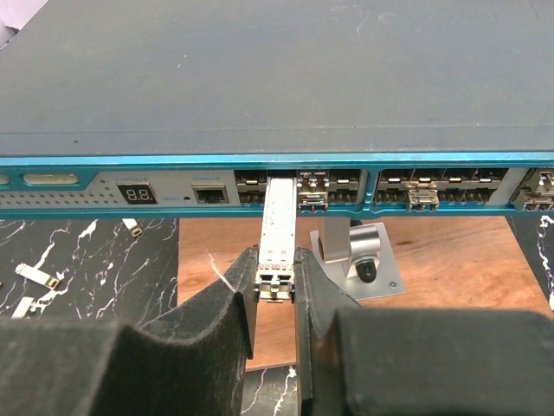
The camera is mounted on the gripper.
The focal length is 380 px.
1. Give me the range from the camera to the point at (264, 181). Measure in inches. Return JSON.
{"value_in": 6.8}
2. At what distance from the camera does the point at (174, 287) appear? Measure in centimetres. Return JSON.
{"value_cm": 47.3}
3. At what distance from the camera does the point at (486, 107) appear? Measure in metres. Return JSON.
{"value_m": 0.179}
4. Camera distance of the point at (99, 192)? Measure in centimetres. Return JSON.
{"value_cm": 18.4}
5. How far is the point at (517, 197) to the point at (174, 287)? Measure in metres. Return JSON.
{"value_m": 0.395}
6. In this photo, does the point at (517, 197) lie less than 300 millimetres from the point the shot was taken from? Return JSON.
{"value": true}
